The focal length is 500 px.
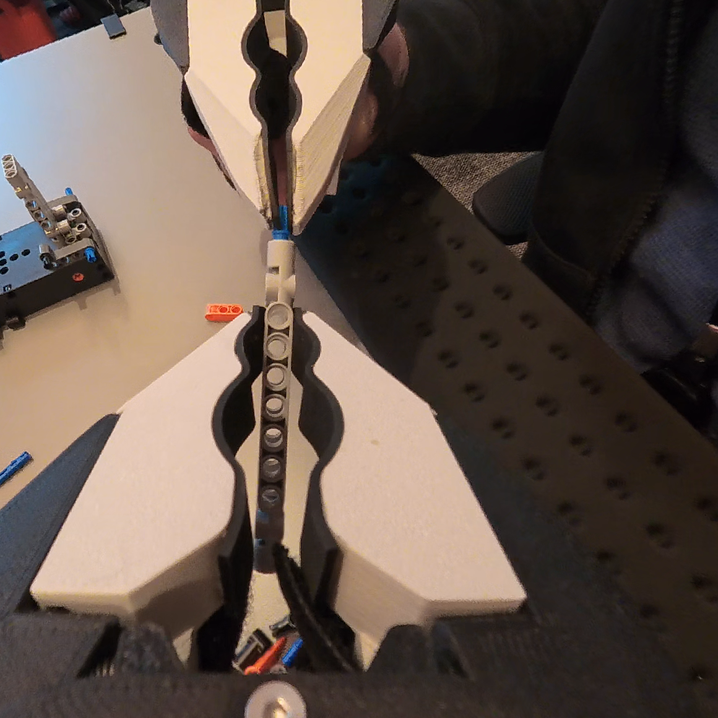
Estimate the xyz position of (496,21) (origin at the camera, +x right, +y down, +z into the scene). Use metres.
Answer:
(0.074, -0.198, 0.316)

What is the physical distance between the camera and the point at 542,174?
1.042 ft

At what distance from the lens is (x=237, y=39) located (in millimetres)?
164

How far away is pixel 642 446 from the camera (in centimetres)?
23.7

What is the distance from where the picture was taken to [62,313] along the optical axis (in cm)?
29.9

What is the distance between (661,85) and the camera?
245mm

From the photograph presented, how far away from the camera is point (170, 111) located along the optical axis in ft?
1.356

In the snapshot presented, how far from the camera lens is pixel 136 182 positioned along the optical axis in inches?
14.41

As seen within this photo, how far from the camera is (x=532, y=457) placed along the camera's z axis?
0.234m

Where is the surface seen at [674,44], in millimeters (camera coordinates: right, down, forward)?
(124, -129, 233)

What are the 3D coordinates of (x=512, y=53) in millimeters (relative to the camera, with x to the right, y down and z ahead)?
(86, -184, 325)

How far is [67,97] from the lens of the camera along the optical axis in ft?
1.415
